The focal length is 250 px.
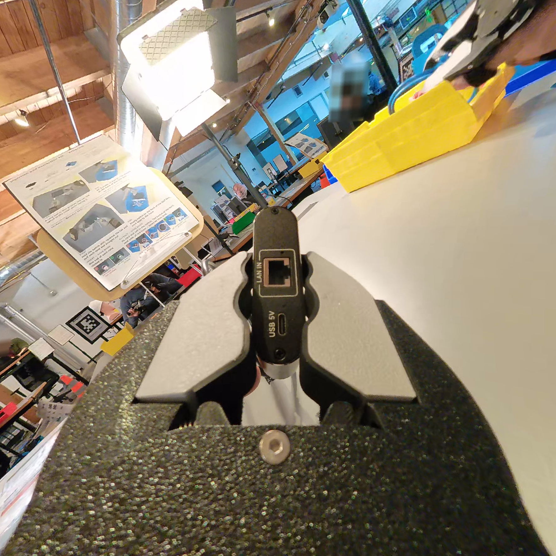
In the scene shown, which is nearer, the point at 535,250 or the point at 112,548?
the point at 112,548

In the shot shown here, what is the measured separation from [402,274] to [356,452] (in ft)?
0.761

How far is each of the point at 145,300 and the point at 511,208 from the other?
7.987 ft

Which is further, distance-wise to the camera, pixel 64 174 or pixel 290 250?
pixel 64 174

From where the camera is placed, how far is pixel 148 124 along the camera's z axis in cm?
68.3

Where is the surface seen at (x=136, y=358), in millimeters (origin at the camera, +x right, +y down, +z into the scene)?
(-40, 23, 72)

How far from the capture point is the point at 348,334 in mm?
80

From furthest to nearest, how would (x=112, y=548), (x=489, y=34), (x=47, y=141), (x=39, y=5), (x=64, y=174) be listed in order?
(x=47, y=141) > (x=39, y=5) > (x=64, y=174) > (x=489, y=34) > (x=112, y=548)

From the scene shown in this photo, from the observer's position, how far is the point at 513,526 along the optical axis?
0.044 meters

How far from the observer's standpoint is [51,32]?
102.28 inches

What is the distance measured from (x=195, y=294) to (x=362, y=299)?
0.063m

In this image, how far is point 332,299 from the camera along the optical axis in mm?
93

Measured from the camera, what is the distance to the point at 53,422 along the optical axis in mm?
3431

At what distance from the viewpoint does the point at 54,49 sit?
2694mm

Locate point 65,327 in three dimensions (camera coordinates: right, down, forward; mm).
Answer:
(-3888, 899, 4629)

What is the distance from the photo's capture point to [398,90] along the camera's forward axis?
1.779 feet

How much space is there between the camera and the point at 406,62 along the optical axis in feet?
7.213

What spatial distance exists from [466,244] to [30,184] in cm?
93.1

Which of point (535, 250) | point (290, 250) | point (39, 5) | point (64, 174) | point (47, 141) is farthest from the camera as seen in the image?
point (47, 141)

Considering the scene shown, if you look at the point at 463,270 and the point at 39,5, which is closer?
the point at 463,270

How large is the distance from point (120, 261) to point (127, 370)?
65.9 centimetres

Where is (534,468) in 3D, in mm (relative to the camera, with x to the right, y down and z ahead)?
(103, 77, 103)

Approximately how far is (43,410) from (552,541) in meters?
4.726
